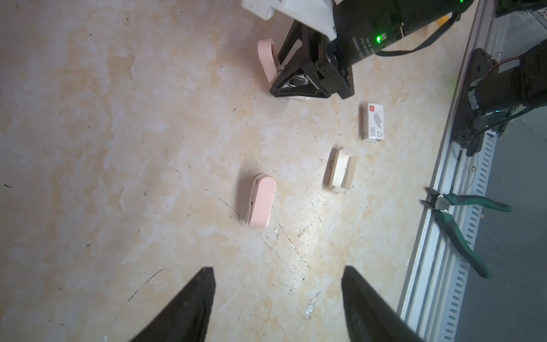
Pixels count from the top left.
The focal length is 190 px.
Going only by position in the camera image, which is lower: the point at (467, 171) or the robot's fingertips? In the camera image, the robot's fingertips appear lower than the point at (467, 171).
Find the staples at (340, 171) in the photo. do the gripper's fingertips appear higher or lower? In the photo, the gripper's fingertips appear lower than the staples at (340, 171).
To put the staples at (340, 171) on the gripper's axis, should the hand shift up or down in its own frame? To aim directly at the staples at (340, 171), the end effector must shift, in its own frame, down.
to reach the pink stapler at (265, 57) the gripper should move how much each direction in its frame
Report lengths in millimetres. Getting the fingertips onto the pink stapler at (265, 57) requires moving 12 mm to the left, 96 mm up and 219 mm forward.
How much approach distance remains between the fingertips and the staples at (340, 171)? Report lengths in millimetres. For the fingertips to be even with the staples at (340, 171), the arm must advance 209 mm.
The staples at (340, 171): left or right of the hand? To line up with the staples at (340, 171), the gripper must shift right.
